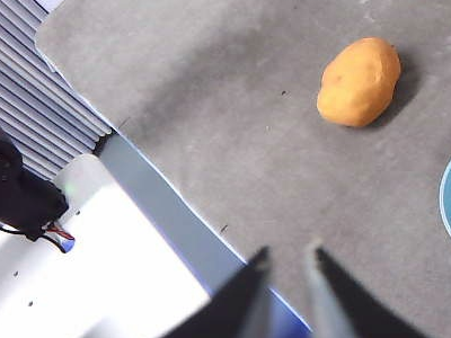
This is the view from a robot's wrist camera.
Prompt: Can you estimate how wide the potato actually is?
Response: 6.6 centimeters

